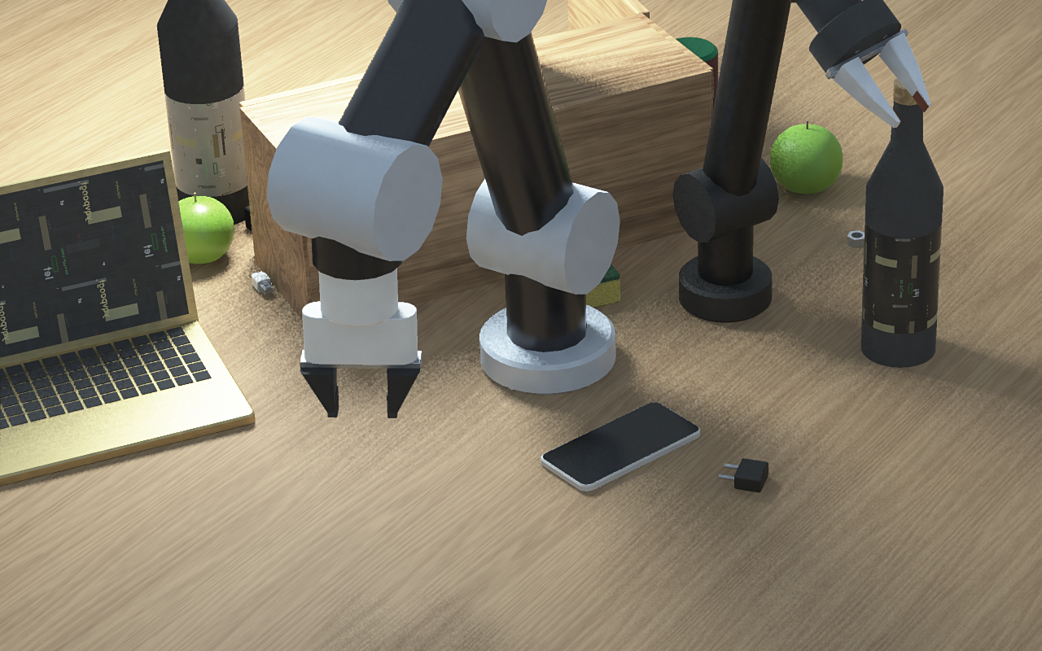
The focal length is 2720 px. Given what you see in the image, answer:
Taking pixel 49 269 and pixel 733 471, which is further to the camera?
pixel 49 269

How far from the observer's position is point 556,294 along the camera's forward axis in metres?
2.698

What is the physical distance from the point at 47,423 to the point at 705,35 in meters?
1.125

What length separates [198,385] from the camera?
2.743 metres

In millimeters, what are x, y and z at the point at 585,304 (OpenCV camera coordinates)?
(65, -21, 2748)

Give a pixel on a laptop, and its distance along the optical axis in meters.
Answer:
(102,321), 2.816 meters

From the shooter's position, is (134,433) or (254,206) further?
(254,206)

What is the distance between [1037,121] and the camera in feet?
10.500

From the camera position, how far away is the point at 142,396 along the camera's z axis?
272.9 centimetres

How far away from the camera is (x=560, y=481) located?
2.594 meters

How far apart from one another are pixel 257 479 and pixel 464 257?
40.2 cm

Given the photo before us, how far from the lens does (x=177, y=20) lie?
2.933 m

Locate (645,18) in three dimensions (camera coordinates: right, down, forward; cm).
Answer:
(13.9, -34.4, 303.9)

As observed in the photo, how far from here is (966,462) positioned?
2.596 meters

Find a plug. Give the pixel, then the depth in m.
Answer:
(748, 474), 2.561 m

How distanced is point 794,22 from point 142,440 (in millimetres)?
1187

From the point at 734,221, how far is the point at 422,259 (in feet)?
1.104

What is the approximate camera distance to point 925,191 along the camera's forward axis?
265.2cm

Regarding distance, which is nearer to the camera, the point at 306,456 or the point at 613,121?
the point at 306,456
